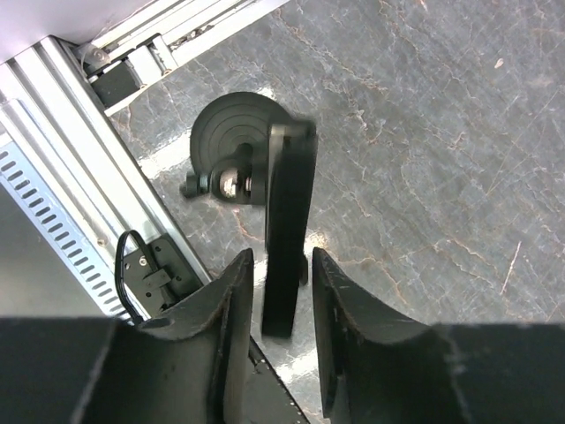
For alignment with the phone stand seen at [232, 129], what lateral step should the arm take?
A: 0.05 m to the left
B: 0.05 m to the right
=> A
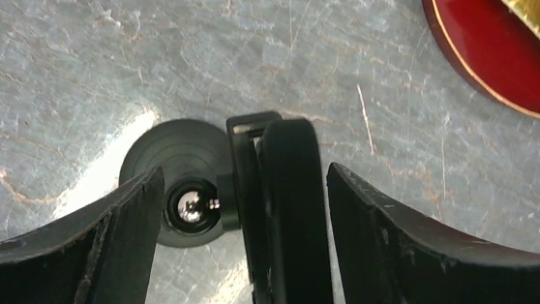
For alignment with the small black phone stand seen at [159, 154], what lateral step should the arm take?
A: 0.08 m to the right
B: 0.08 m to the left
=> B
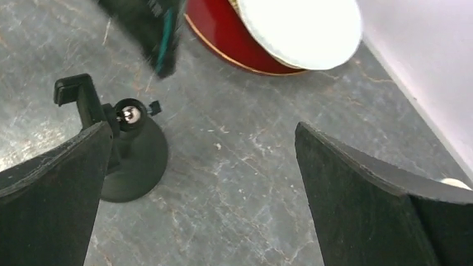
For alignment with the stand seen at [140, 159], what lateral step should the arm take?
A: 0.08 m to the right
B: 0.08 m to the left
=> B
